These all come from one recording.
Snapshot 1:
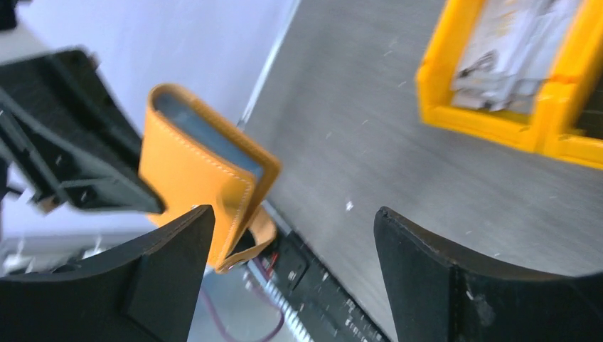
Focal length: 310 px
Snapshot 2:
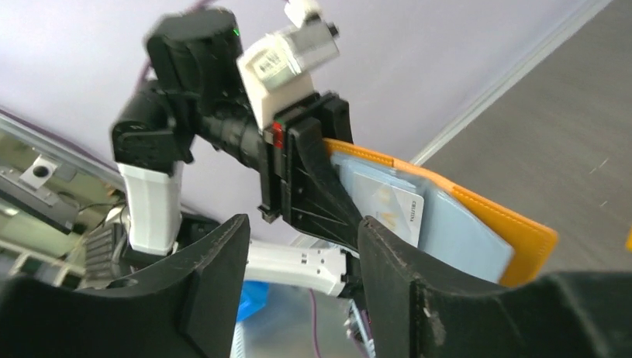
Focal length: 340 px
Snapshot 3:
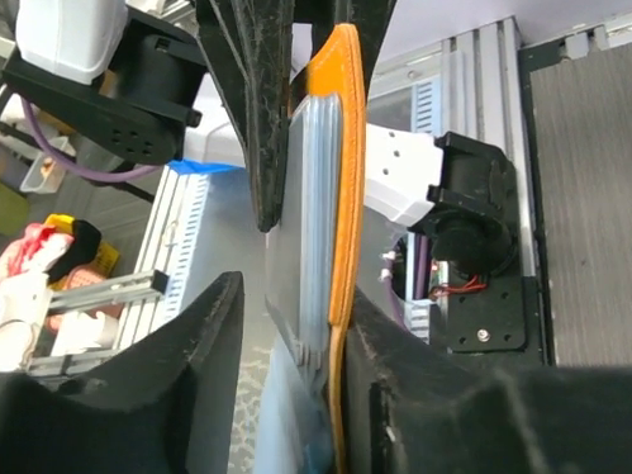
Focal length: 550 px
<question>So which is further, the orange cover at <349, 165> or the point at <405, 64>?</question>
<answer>point at <405, 64></answer>
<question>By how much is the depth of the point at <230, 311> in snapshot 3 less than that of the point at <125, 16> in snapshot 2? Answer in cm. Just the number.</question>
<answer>42.9</answer>
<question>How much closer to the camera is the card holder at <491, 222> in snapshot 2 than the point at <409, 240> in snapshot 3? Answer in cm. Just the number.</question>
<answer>41.3</answer>
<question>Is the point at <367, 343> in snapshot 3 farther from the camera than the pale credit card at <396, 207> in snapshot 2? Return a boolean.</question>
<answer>false</answer>
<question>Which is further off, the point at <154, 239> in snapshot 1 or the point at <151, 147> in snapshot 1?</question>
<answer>point at <151, 147> in snapshot 1</answer>
